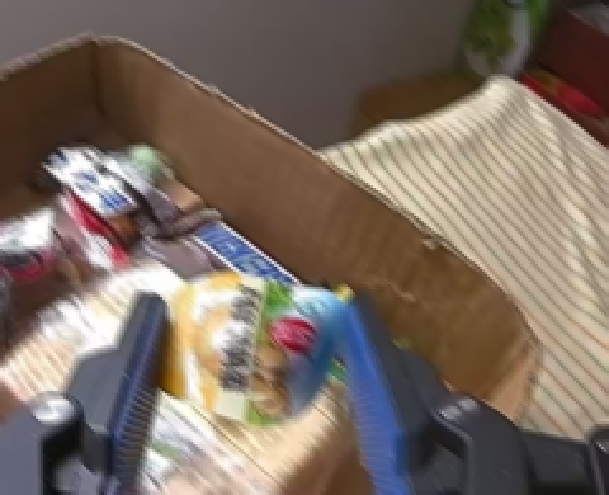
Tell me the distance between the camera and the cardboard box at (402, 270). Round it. 21 cm.
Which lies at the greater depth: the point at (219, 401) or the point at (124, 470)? The point at (219, 401).
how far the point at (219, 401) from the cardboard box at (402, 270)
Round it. 12 cm.
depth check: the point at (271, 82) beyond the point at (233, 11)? Yes.
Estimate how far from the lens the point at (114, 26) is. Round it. 47 cm.
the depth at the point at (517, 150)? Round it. 33 cm.
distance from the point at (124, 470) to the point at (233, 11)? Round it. 55 cm.
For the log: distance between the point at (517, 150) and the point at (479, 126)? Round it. 3 cm.
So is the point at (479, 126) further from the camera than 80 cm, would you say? No.
